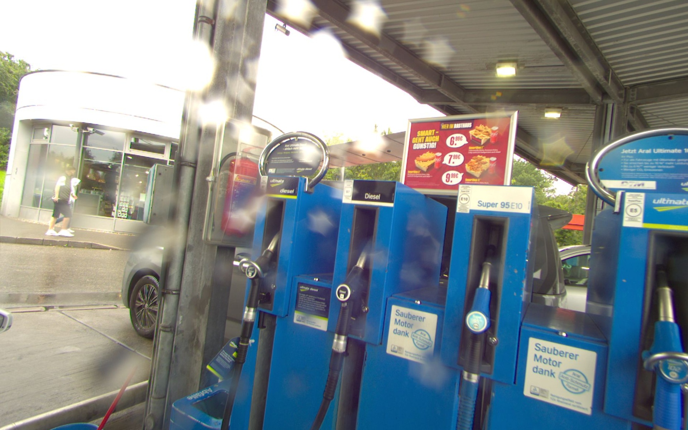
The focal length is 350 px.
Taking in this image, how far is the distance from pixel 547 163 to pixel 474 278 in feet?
47.6

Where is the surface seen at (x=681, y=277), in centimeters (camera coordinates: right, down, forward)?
(522, 80, 549)

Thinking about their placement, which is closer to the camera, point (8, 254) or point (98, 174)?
point (8, 254)

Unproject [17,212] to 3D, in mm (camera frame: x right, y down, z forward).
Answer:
(-12855, -445, 13832)

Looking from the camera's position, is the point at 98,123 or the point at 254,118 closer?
the point at 254,118

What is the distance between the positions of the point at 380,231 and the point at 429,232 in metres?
0.30

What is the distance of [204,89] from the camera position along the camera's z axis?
80.8 inches

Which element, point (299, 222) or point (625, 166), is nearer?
point (299, 222)

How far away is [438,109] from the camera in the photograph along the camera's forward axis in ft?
4.76

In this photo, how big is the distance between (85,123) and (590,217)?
15599 mm

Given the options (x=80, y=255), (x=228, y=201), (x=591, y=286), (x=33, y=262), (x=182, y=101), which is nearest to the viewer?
(x=591, y=286)

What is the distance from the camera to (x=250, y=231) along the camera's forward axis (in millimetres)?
1884

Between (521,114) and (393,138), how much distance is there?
16.7 inches

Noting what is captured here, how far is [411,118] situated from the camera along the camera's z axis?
4.29ft

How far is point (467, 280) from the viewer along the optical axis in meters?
2.29

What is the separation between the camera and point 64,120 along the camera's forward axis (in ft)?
41.3

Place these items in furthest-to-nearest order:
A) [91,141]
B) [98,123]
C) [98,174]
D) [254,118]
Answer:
[98,174] > [91,141] > [98,123] > [254,118]

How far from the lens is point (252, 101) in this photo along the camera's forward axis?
78.0 inches

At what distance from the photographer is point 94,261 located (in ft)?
25.8

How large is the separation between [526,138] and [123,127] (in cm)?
1464

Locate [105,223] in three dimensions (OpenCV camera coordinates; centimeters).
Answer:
(-882, -3, 1299)

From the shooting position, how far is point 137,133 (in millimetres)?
13202

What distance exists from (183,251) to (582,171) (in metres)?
15.1
